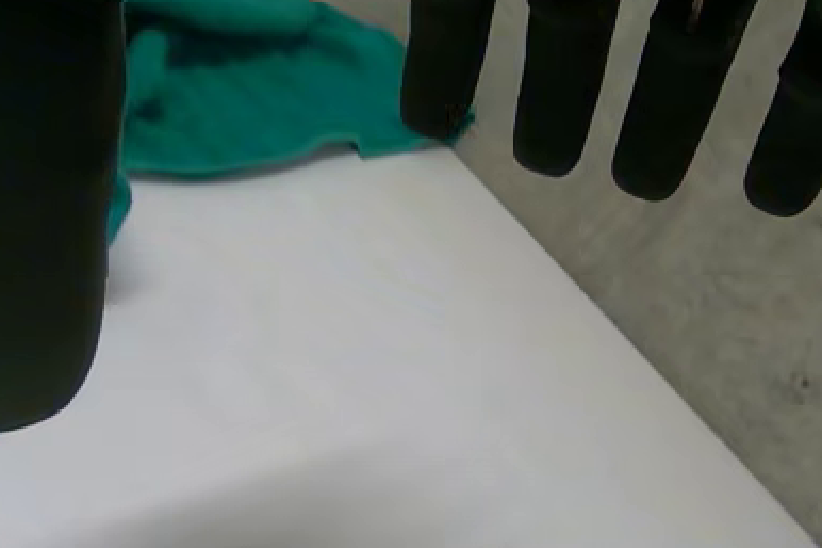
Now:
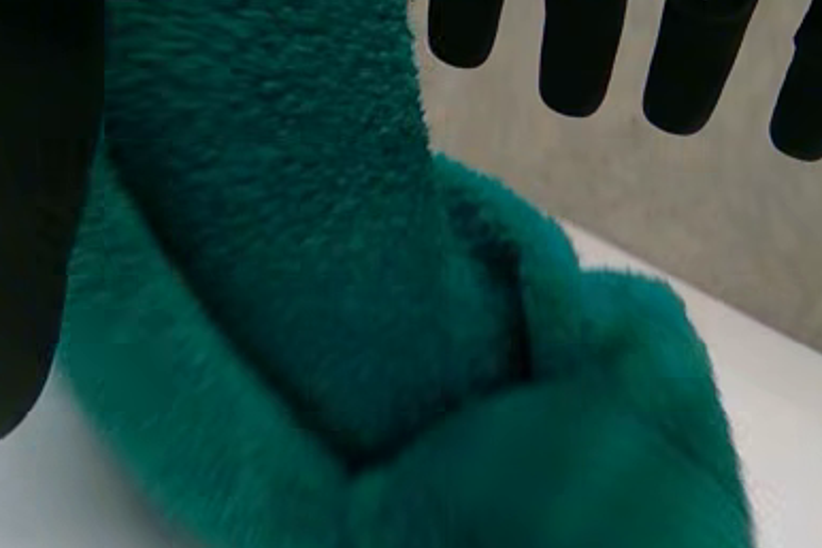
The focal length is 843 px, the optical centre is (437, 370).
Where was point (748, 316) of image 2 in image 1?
[518, 224]
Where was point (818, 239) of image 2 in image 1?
[596, 170]
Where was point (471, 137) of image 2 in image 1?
out of view
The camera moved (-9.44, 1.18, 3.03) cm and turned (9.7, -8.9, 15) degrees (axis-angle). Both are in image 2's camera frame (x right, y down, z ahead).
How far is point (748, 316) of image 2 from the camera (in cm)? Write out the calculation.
In image 1: (518, 224)
Lens distortion: small
With the camera's turn undone = (518, 224) rotated by (-9.7, 8.9, -15) degrees = (627, 332)
Shift in x = 627 − 748 = -121 px
Pixels from centre = 627 − 437 = 190 px
Depth = (focal length × move right − pixels from centre × move ahead) ÷ shift = (843 × (-9.44) − 190 × 3.03) ÷ (-121) = (-7957.92 − 575.7) ÷ (-121) = -8533.62 ÷ (-121) = 70.5 cm
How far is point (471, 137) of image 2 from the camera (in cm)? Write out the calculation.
In image 1: out of view, so can't triangulate
Depth ≈ 85.4 cm
